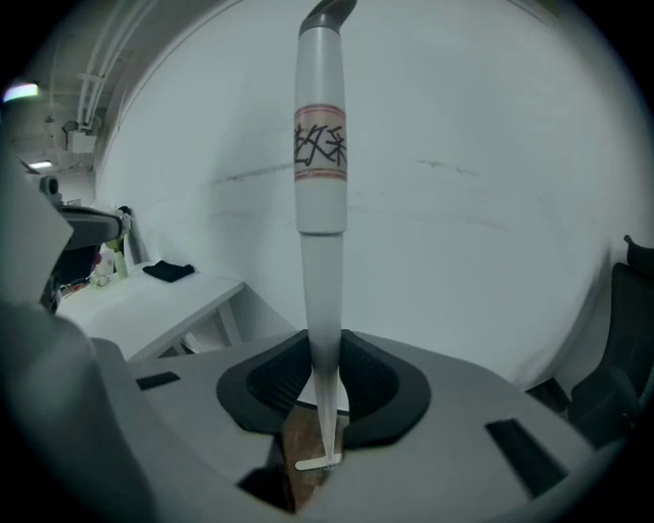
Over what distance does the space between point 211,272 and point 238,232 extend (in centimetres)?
22.6

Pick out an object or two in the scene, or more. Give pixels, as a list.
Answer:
- handle (319, 184)

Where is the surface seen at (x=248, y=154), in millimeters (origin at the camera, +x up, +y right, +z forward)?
(267, -204, 325)

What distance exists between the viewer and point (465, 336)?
334 millimetres

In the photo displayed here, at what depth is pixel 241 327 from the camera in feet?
1.75

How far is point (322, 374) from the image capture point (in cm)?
9.7

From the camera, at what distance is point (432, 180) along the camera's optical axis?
0.837ft

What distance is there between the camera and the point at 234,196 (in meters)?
0.37

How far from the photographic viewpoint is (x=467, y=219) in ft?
0.84

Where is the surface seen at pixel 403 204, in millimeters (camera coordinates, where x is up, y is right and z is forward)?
(110, 150, 286)

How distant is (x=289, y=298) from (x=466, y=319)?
0.50m

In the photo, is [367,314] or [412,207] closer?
[412,207]

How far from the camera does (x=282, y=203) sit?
34.5 centimetres

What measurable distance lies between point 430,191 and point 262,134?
1.337 ft

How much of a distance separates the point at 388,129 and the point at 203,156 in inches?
20.74

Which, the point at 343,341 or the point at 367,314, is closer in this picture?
the point at 343,341

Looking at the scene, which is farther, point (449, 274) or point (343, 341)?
point (449, 274)

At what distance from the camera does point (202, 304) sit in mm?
319
